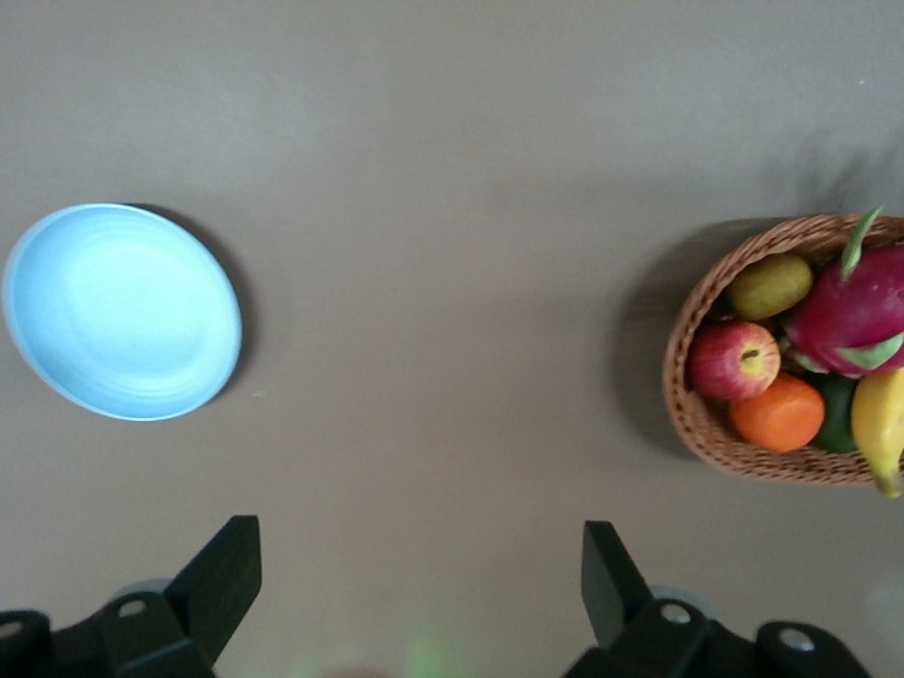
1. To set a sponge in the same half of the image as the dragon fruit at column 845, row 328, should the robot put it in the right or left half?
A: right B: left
A
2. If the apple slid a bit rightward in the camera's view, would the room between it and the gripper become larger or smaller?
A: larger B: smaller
A
